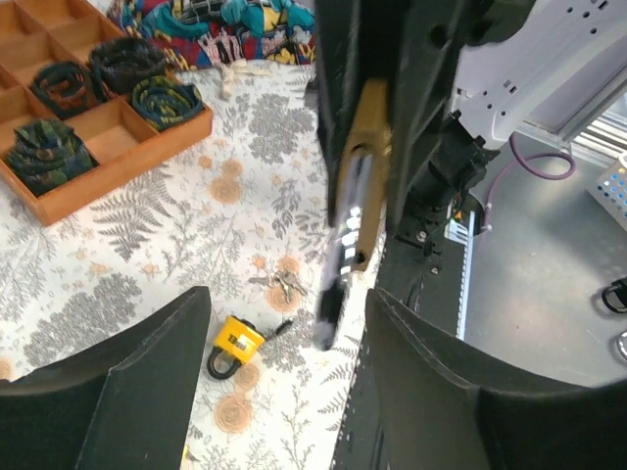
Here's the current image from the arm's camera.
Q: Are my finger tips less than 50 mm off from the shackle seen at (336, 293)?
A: yes
